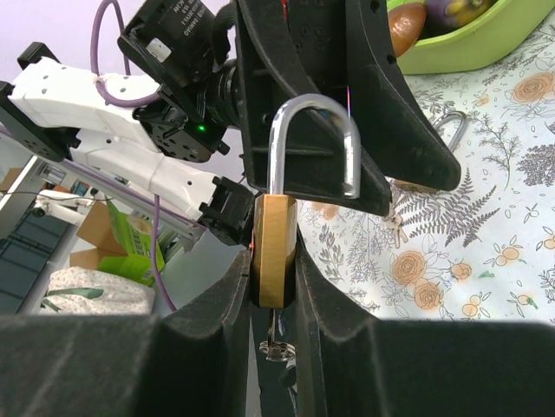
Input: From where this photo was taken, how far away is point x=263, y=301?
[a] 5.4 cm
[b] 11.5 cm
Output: b
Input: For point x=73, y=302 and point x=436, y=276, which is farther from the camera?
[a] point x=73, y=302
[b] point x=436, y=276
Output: a
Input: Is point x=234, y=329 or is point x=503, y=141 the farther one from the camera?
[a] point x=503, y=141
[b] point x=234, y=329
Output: a
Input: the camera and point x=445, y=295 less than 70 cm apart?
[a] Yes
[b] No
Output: a
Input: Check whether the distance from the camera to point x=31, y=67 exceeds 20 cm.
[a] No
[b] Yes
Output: b
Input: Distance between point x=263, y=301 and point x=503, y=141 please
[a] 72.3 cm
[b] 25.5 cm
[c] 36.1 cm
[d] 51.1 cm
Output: c
